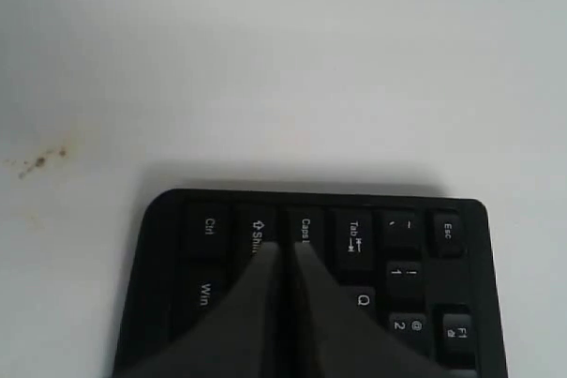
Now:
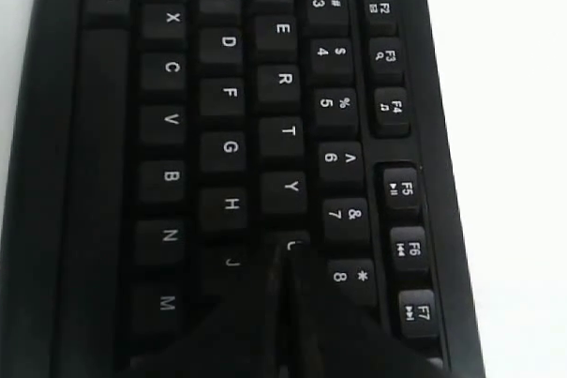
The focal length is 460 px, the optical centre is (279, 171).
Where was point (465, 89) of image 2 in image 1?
out of view
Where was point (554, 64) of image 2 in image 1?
out of view
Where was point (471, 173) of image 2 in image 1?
out of view
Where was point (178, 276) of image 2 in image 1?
out of view
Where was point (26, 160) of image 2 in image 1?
out of view
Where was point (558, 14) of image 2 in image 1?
out of view
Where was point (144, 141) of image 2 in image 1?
out of view
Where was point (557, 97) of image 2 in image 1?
out of view
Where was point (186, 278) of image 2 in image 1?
out of view
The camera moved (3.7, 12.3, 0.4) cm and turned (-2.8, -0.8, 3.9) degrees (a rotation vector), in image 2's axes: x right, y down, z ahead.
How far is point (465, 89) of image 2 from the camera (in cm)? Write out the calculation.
In image 1: out of view, so can't triangulate
Estimated depth ≈ 18.5 cm
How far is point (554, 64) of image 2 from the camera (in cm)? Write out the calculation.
In image 1: out of view, so can't triangulate
Estimated depth ≈ 19.2 cm
